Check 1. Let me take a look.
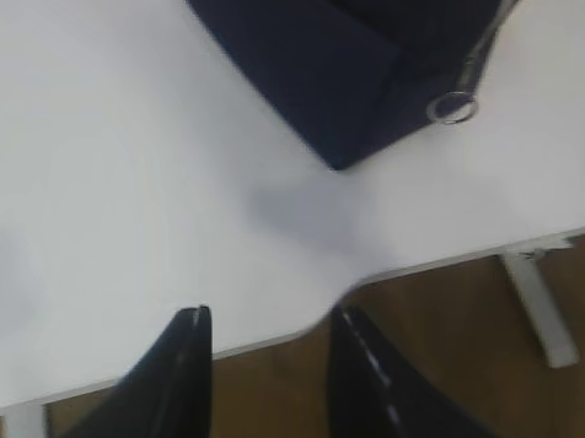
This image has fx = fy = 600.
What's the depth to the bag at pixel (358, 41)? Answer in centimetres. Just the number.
34.0

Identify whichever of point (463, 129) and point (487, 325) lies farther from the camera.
point (487, 325)

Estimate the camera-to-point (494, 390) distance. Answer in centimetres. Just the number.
121.3

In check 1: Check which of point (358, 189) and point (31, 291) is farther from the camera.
point (358, 189)

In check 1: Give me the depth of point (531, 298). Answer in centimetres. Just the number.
129.1

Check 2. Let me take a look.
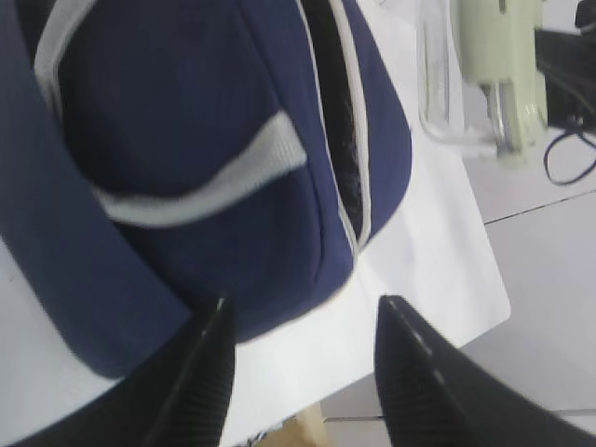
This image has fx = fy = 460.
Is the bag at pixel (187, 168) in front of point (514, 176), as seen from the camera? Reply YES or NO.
YES

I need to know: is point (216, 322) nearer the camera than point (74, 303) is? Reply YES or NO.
YES

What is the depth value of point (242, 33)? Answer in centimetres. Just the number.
15.5

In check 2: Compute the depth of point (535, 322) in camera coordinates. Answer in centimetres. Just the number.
93.1

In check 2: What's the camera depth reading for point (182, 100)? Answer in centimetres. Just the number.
17.4

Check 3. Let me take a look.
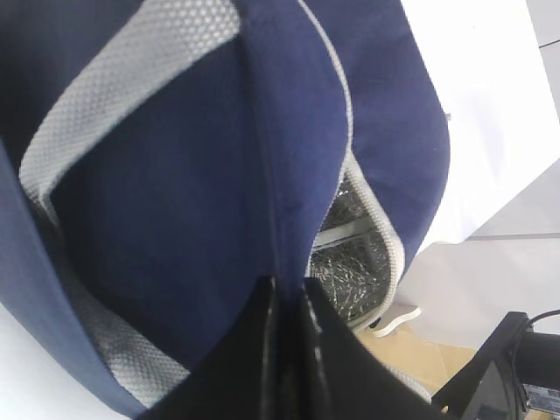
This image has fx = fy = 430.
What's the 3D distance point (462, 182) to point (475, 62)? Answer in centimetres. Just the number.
18.7

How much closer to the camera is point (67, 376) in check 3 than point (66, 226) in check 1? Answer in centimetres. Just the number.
13.1

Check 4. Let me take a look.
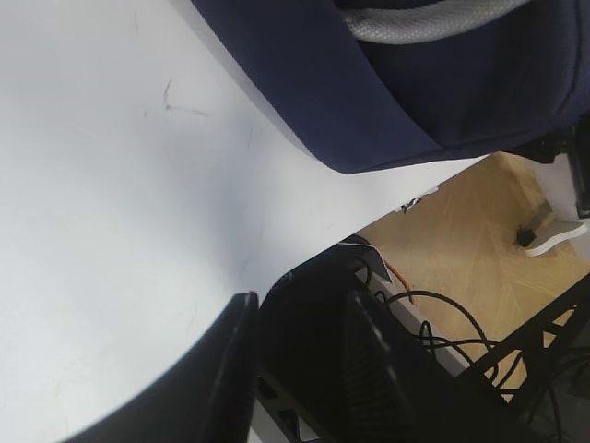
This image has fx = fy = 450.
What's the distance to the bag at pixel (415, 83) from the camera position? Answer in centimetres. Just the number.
23.3

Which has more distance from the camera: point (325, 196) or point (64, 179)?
point (325, 196)

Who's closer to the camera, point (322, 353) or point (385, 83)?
point (385, 83)

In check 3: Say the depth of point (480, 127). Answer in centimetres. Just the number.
59.6

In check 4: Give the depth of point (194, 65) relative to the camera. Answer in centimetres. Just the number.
32.1

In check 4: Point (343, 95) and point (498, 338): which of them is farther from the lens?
point (498, 338)

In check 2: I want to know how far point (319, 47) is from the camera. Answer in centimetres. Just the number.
19.0

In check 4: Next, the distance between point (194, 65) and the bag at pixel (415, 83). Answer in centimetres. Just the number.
16.3

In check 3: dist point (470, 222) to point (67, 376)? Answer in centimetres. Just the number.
46.9

